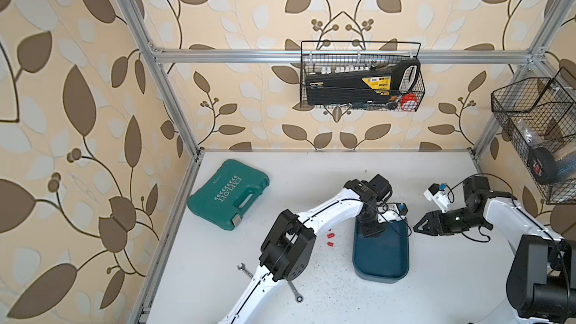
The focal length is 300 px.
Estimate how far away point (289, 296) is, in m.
0.865
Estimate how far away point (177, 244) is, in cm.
98.5
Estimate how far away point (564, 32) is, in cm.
84.7
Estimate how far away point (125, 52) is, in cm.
86.3
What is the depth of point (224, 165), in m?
1.134
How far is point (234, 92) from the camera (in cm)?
105.3
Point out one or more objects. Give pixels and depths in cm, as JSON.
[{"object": "black yellow tool case", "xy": [342, 88], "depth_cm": 84.8}, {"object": "red round tape measure", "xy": [409, 102], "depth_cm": 88.1}, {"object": "black tape roll", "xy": [542, 164], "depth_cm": 67.9}]
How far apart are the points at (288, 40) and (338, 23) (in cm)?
16.0
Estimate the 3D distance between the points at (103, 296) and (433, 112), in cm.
118.7
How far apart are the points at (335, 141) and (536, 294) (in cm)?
88.1
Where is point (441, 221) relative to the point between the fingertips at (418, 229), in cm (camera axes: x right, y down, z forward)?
3.1, -3.6, -9.4
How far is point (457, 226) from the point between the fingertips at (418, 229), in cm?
13.3
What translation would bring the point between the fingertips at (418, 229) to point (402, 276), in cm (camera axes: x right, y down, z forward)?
-6.6, 12.4, -6.1
